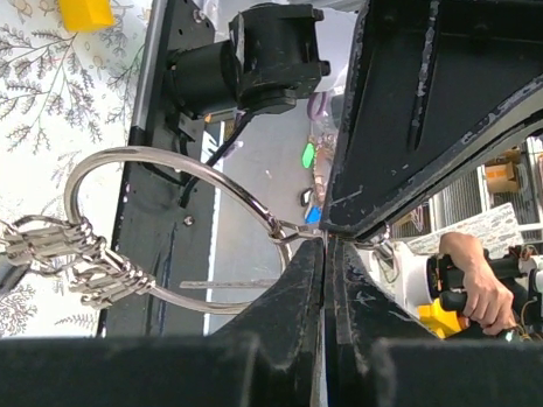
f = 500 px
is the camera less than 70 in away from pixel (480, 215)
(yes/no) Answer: no
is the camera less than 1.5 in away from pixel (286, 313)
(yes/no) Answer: no
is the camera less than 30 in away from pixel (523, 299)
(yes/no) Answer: no
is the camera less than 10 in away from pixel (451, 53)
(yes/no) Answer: yes
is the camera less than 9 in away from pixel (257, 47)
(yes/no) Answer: no
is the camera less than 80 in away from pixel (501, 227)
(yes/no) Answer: no
